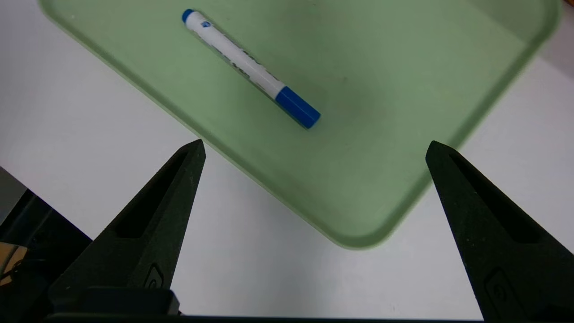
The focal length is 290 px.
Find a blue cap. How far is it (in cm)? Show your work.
Location: (297, 108)
Edge pixels: (279, 92), (315, 122)
Span in the image = sqrt((315 - 279)**2 + (122 - 92)**2) = 47 px
True span ~ 3.8 cm
Distance from the camera = focal length * true span / span in the image = 290 * 3.8 / 47 = 23.4 cm
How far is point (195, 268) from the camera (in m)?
0.266
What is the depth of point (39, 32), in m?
0.269
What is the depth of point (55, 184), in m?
0.276
